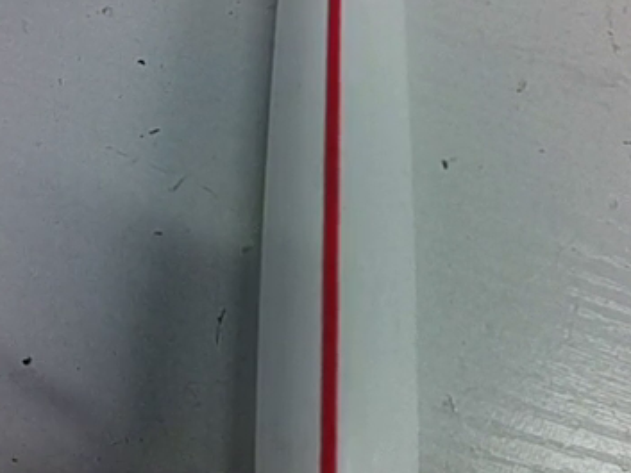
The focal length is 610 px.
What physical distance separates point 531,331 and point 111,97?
0.100 m

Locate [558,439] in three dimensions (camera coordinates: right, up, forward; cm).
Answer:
(4.2, -3.6, 9.6)

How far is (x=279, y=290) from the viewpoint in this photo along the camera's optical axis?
0.104 meters

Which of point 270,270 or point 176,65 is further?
point 176,65

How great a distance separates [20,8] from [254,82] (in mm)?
75

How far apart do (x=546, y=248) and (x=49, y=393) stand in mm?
100

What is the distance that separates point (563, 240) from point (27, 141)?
117 mm

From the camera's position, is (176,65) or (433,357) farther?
(176,65)

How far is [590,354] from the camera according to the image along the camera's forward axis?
0.327 ft

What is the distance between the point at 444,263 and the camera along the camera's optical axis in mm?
108

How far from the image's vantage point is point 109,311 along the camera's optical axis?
0.114 metres

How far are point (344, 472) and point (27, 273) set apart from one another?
7.7cm

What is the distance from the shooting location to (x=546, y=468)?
3.75 inches

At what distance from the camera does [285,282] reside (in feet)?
0.339

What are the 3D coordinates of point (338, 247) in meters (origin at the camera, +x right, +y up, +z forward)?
(0.004, -0.002, 0.101)

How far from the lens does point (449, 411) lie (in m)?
0.101

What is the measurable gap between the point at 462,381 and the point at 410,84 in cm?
5.9

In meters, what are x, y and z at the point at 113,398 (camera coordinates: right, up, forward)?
(-0.039, -0.031, 0.109)

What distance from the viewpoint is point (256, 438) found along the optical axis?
101 mm

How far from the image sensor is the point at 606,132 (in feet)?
0.363
